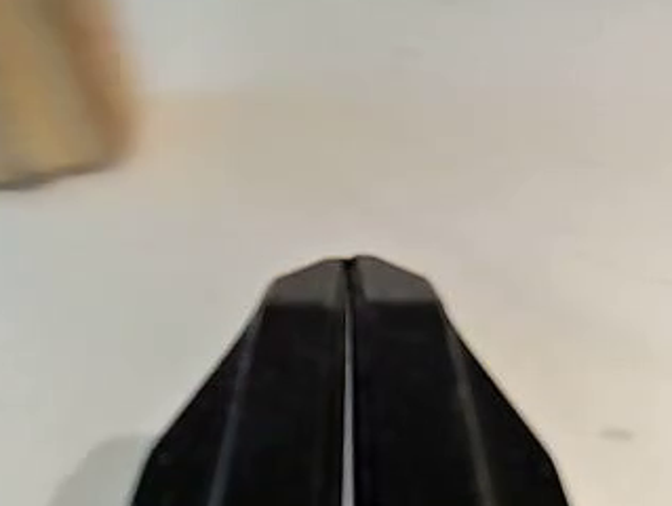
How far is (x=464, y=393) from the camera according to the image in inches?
2.60

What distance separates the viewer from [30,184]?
0.465 ft

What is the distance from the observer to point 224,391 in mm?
67

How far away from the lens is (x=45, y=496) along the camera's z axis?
0.106 m

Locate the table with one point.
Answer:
[597, 140]
